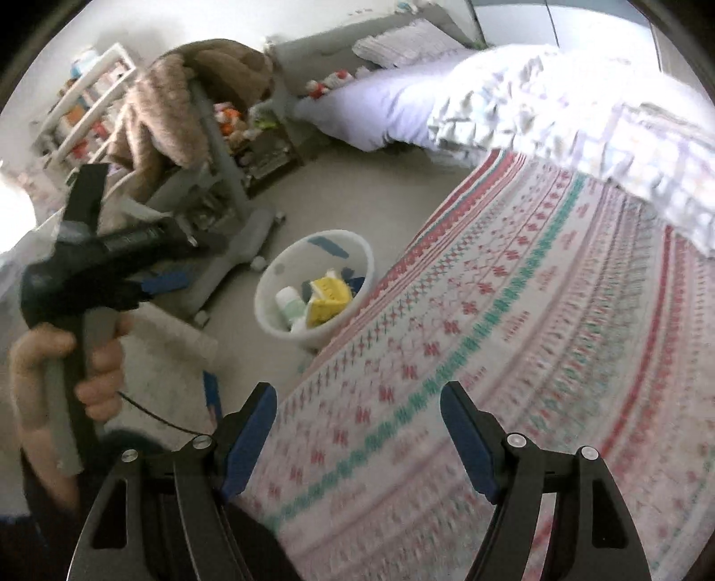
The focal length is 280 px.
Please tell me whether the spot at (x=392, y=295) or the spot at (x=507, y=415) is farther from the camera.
The spot at (x=392, y=295).

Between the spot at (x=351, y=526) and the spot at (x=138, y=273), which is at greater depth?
The spot at (x=351, y=526).

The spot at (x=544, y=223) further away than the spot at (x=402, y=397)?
Yes.

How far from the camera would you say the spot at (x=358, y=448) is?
Approx. 20.8 cm.

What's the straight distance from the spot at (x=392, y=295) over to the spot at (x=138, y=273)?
Approx. 24.3 cm.

